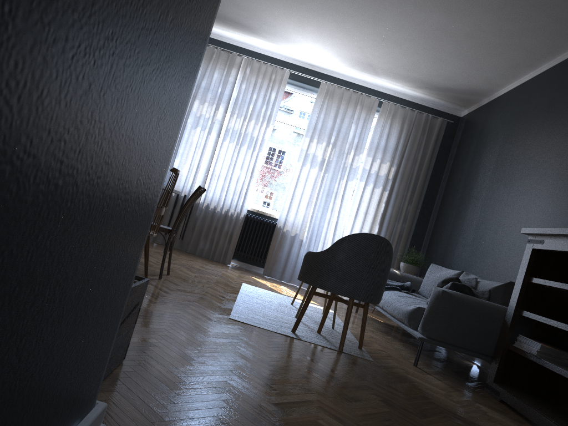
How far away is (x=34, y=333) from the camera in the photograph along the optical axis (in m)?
0.74

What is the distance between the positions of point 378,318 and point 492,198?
6.09 feet

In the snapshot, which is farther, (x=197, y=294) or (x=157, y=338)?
(x=197, y=294)

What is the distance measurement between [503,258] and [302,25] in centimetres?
338

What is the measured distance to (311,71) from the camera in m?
6.91

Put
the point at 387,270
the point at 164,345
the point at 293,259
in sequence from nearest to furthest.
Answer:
1. the point at 164,345
2. the point at 387,270
3. the point at 293,259

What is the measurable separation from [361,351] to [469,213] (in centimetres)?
291

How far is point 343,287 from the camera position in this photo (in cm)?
326

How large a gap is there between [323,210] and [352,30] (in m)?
2.34

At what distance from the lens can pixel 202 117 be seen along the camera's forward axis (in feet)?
22.0

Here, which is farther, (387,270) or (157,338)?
(387,270)

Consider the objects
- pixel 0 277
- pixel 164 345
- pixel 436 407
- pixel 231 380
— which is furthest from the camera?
pixel 436 407

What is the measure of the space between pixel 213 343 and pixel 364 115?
4968mm

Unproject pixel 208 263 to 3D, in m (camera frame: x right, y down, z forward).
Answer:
(-0.94, 0.53, 6.08)

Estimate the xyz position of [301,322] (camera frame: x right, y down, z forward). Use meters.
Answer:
(0.14, 0.80, 3.89)

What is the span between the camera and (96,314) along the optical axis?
1.04 metres

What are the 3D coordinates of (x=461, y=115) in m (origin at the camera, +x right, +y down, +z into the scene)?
(2.51, -1.50, 6.97)

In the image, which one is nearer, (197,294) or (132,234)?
(132,234)

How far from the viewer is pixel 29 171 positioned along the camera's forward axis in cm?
58

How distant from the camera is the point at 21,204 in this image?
587 mm

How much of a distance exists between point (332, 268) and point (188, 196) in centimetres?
377

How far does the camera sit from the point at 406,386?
285 centimetres

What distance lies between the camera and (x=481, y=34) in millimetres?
4691
